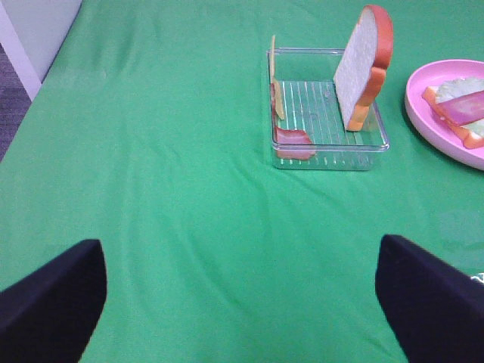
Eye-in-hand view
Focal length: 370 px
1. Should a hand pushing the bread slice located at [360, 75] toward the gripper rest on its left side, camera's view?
no
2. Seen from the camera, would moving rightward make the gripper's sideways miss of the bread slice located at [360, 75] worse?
no
